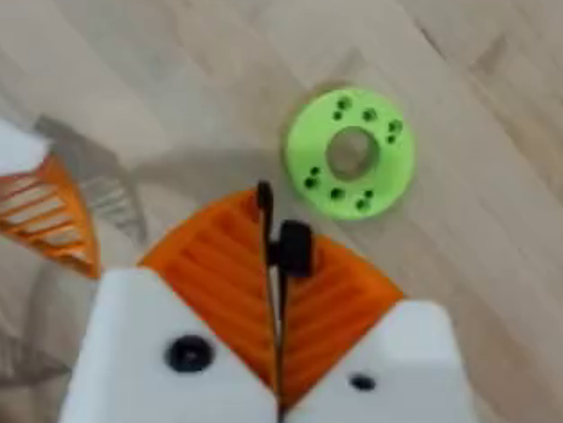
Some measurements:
<question>in the picture how much farther away the spot at pixel (x=78, y=36) is than the spot at pixel (x=81, y=366)
Roughly is fine.</question>
<answer>about 29 centimeters</answer>
<question>Please estimate how far the spot at pixel (x=81, y=366) lies from the spot at pixel (x=245, y=177). Roughly is fine.</question>
<answer>about 32 centimeters</answer>
<question>what is distance of the spot at pixel (x=259, y=281) to the camera
Roughly is fine.</question>
<answer>about 17 centimeters</answer>
<question>Find the distance between the spot at pixel (x=141, y=92) and the camera. Roughly is fine.</question>
<answer>about 43 centimeters</answer>
<question>State how much farther from the camera the spot at pixel (x=245, y=177) is than the spot at pixel (x=295, y=339). Roughly is fine.</question>
<answer>about 29 centimeters</answer>
<question>So how far away from us is the spot at pixel (x=493, y=213) in this picture? Roughly is fine.</question>
<answer>about 48 centimeters</answer>
